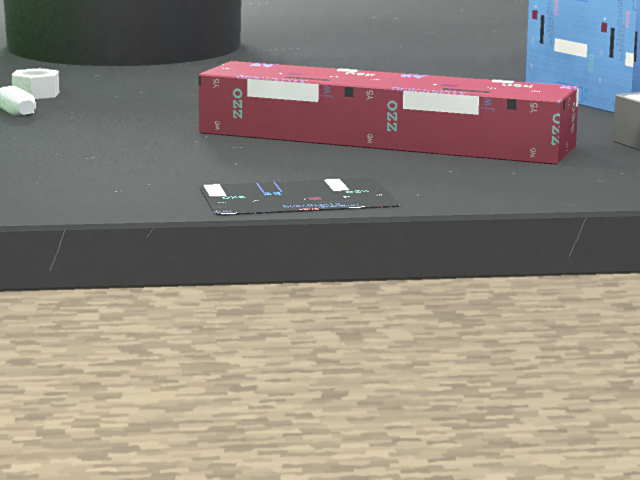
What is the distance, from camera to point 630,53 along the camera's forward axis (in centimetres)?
96.2

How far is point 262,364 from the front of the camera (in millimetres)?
3187

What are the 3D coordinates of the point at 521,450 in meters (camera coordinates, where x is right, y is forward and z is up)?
(0.334, 2.797, -0.349)

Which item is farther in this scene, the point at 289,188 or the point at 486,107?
the point at 486,107

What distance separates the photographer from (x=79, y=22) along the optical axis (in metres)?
1.114

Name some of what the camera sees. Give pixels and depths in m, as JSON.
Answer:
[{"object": "plug", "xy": [16, 101], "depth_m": 0.953}, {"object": "box", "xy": [390, 111], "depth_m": 0.878}]

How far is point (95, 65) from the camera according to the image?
1.121 meters

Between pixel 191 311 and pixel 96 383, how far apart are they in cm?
44.5

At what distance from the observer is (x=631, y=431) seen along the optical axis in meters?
2.880

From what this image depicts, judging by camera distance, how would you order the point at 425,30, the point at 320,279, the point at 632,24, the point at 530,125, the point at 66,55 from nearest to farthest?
the point at 320,279 < the point at 530,125 < the point at 632,24 < the point at 66,55 < the point at 425,30

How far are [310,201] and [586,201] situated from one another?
0.128 meters

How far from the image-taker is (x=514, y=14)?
1.362 meters

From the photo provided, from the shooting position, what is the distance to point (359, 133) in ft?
2.910

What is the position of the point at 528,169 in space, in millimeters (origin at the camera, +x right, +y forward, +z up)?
(104, 845, 35)

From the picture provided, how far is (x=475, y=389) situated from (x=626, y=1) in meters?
2.151

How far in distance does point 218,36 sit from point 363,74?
263 mm

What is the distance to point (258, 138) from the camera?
0.909m

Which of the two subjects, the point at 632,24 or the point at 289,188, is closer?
the point at 289,188
